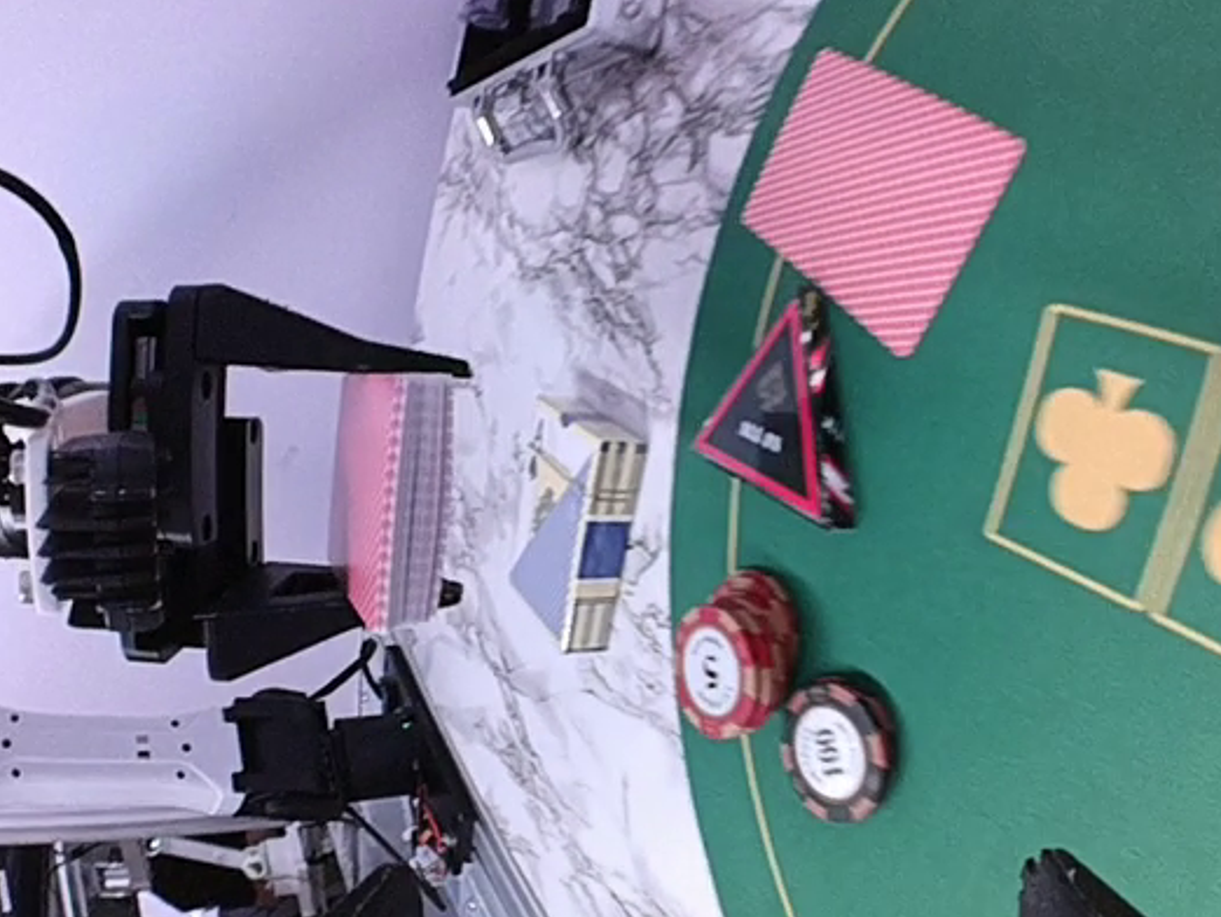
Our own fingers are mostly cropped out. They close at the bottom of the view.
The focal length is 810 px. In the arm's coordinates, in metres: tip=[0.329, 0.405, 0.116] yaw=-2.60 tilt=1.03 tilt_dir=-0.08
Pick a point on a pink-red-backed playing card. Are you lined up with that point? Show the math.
Pink-red-backed playing card: at (880, 188)
Where the gripper would land if lowered vertically: (1104, 761)
Gap right in the picture ≈ -0.056 m
Gap up in the picture ≈ 0.145 m
Picture right, in the arm's axes = (cos(yaw), sin(yaw)) = (cos(-2.60), sin(-2.60)) = (-0.857, -0.516)
Picture up, in the arm's axes = (-sin(yaw), cos(yaw)) = (0.516, -0.857)
Move = gap right * picture right + gap up * picture up = -0.056 * (-0.857, -0.516) + 0.145 * (0.516, -0.857) = (0.123, -0.095) m
New position = tip + move = (0.329, 0.405) + (0.123, -0.095) = (0.452, 0.310) m
Distance to move = sqrt(0.123^2 + (-0.095)^2) = 0.155 m
Lined up (within 0.02 m)? 0.155 >= 0.02, so no
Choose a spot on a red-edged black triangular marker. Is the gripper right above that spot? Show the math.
Red-edged black triangular marker: at (775, 433)
Where the gripper would land if lowered vertically: (1104, 761)
Gap right in the picture ≈ -0.094 m
Gap up in the picture ≈ 0.081 m
Picture right, in the arm's axes = (cos(yaw), sin(yaw)) = (cos(-2.60), sin(-2.60)) = (-0.857, -0.516)
Picture up, in the arm's axes = (-sin(yaw), cos(yaw)) = (0.516, -0.857)
Move = gap right * picture right + gap up * picture up = -0.094 * (-0.857, -0.516) + 0.081 * (0.516, -0.857) = (0.122, -0.021) m
New position = tip + move = (0.329, 0.405) + (0.122, -0.021) = (0.451, 0.384) m
Distance to move = sqrt(0.122^2 + (-0.021)^2) = 0.124 m
Lined up (within 0.02 m)? 0.124 >= 0.02, so no
